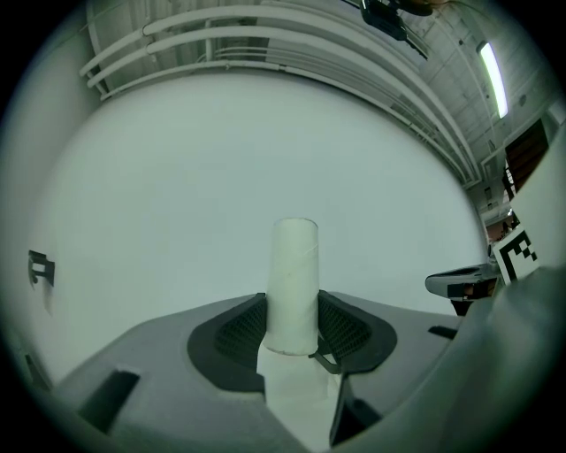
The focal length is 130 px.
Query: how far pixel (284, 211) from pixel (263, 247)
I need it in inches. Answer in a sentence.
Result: The 3D distance between pixel (284, 211) and pixel (263, 247) comes to 3.7 inches.
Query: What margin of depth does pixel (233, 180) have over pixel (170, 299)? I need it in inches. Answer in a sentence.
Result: Seen from the camera, pixel (233, 180) lies further off than pixel (170, 299) by about 3.9 inches.
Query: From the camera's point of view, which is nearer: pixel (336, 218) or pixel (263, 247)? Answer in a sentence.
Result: For pixel (336, 218) versus pixel (263, 247), closer to the camera is pixel (263, 247).
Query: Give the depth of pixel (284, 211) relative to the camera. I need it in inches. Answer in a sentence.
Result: The camera depth at pixel (284, 211) is 11.9 inches.
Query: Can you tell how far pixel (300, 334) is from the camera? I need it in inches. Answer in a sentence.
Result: The depth of pixel (300, 334) is 3.1 inches.
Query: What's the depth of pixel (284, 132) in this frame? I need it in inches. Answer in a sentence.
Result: Along the camera's viewing axis, pixel (284, 132) is 15.3 inches out.
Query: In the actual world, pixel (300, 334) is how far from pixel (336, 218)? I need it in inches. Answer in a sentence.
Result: The segment joining pixel (300, 334) and pixel (336, 218) has a length of 11.7 inches.
